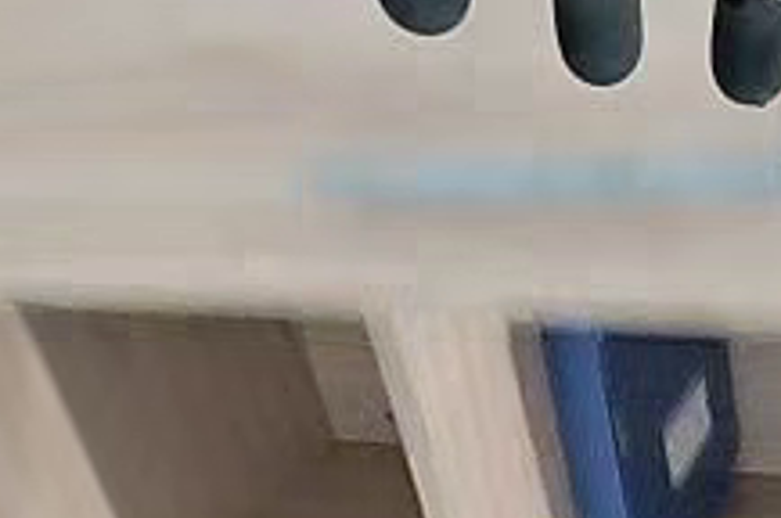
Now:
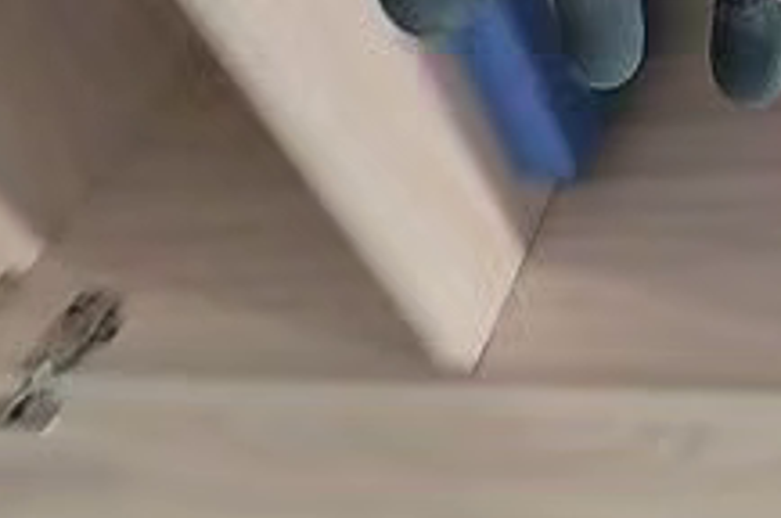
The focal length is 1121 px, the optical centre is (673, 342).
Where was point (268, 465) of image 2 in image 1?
out of view
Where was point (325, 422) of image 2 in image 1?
out of view
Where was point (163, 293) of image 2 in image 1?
out of view
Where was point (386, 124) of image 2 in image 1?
out of view
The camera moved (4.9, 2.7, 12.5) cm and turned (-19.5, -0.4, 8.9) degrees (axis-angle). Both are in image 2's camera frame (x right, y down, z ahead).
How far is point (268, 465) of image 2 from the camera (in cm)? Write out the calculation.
Same point in image 1: out of view, so can't triangulate
Depth ≈ 57.2 cm
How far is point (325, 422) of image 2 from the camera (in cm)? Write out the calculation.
Same point in image 1: out of view, so can't triangulate
Depth ≈ 57.6 cm
